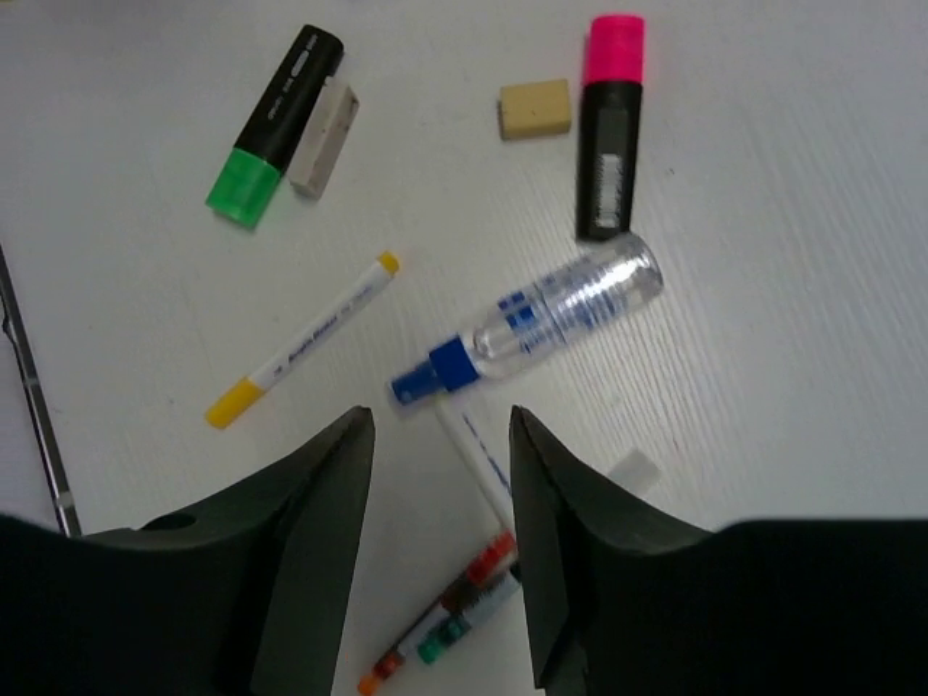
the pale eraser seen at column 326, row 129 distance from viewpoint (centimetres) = 27.0
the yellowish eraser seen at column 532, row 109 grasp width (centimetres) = 3.3
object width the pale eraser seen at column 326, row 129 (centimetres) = 1.9
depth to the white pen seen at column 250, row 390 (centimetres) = 27.9
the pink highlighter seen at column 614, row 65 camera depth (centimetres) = 26.0
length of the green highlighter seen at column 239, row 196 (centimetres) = 10.4
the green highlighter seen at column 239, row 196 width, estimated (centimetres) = 2.6
